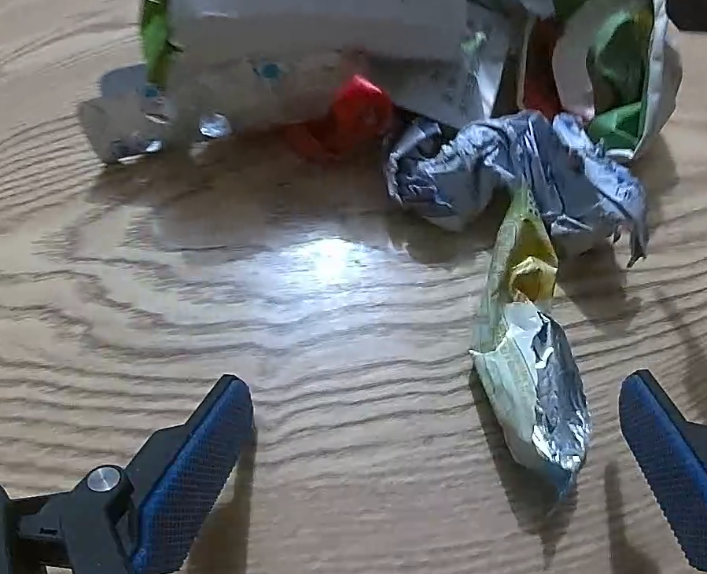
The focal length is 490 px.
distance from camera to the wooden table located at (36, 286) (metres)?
0.146
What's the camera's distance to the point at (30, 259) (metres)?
0.151
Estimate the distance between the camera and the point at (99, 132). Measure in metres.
0.157
